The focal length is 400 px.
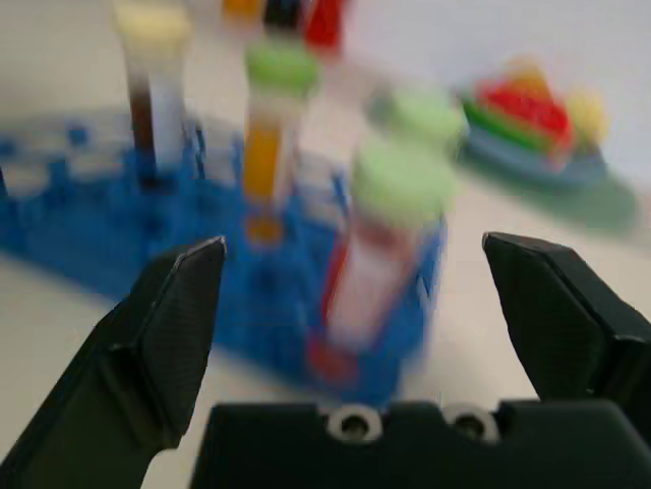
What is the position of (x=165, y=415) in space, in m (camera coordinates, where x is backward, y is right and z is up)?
(-0.068, -0.026, -0.029)

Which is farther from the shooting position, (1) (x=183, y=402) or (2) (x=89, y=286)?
(2) (x=89, y=286)

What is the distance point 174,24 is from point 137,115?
0.154ft

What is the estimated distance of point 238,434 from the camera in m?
0.049

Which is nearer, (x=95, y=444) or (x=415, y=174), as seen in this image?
(x=95, y=444)

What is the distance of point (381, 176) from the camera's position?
116mm

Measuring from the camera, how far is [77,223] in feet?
0.646

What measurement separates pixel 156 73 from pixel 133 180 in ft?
0.214

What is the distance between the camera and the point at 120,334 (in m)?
0.063

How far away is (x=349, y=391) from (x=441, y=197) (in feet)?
0.329

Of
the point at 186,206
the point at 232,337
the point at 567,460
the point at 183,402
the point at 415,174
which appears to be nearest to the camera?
the point at 567,460

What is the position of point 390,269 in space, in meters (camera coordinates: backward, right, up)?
(-0.133, 0.023, -0.009)

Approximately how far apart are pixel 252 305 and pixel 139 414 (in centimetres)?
10.7

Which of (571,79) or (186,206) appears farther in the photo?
(571,79)

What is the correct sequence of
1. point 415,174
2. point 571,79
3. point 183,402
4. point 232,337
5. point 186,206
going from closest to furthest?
point 183,402
point 415,174
point 232,337
point 186,206
point 571,79

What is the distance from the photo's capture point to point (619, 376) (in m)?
0.061

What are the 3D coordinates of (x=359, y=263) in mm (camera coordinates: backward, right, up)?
(-135, 13, -7)

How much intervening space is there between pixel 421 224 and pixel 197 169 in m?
0.168

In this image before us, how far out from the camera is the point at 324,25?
2.118 feet

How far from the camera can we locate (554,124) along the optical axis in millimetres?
442

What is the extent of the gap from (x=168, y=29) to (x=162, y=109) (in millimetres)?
37

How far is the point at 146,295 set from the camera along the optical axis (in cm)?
7.0

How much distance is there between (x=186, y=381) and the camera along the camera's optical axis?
0.076 meters
